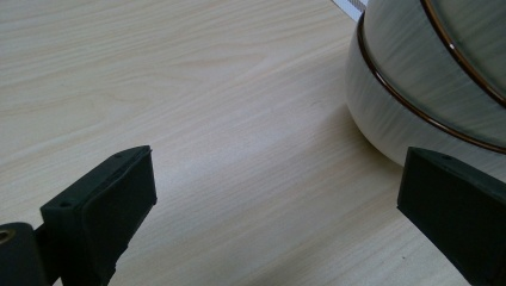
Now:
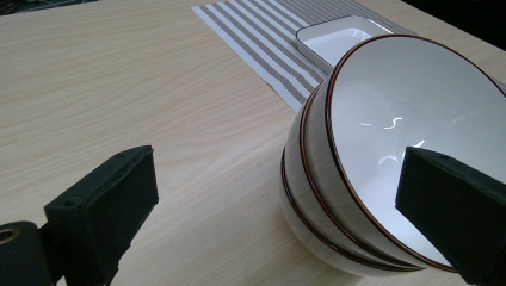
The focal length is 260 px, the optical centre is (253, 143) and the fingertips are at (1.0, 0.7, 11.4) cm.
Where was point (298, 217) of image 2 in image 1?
[386, 91]
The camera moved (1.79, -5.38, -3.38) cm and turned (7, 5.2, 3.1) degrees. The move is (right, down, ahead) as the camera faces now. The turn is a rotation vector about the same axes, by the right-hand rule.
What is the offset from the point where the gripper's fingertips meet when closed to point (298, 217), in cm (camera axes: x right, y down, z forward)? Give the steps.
In image 1: (386, 91)
Lens distortion: small
Without the rotation = (386, 91) rotated by (-7, -5.2, -3.1) degrees = (353, 119)
Parallax in y = 119 − 217 = -98 px
Pixels from centre = 119 − 143 = -24 px
Depth = (focal length × move down − pixels from centre × move ahead) ÷ parallax = (260 × (-5.38) − (-24) × (-3.38)) ÷ (-98) = (-1398.8 − 81.12) ÷ (-98) = -1479.92 ÷ (-98) = 15.1 cm
Right of the camera = (x − centre x) × depth ÷ focal length = (298 − 253) × 15.1 ÷ 260 = 2.6 cm
Down from the camera = (y − centre y) × depth ÷ focal length = (217 − 143) × 15.1 ÷ 260 = 4.3 cm
Offset = (right, down, depth) − fingertips = (2.6, 4.3, 15.1) − (1.0, 0.7, 11.4) = (1.6, 3.6, 3.7) cm
Between the fingers? no
